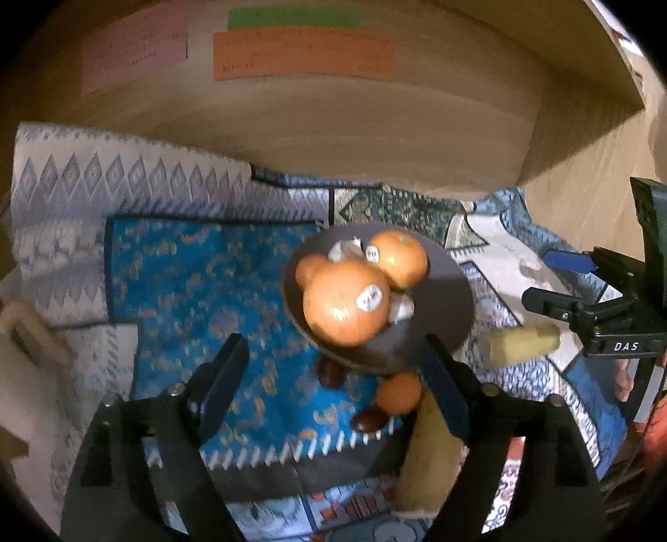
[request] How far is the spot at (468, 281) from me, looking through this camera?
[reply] 251 millimeters or so.
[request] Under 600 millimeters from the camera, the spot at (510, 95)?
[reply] yes
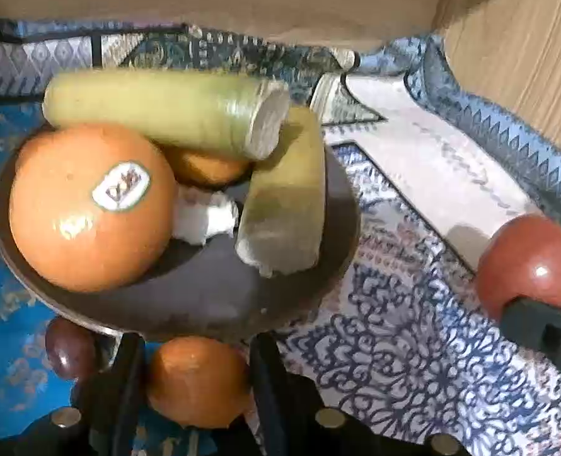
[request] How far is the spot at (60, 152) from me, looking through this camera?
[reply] 117 millimeters or so.
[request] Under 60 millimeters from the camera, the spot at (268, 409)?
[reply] no
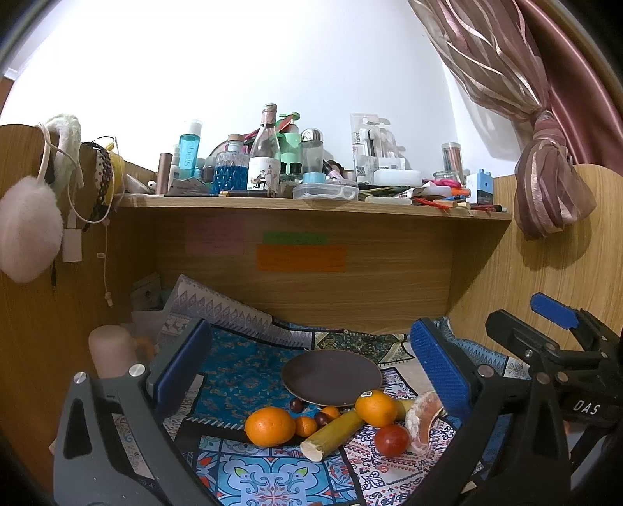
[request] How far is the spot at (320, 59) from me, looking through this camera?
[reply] 505 millimeters or so.
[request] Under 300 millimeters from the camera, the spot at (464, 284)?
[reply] no
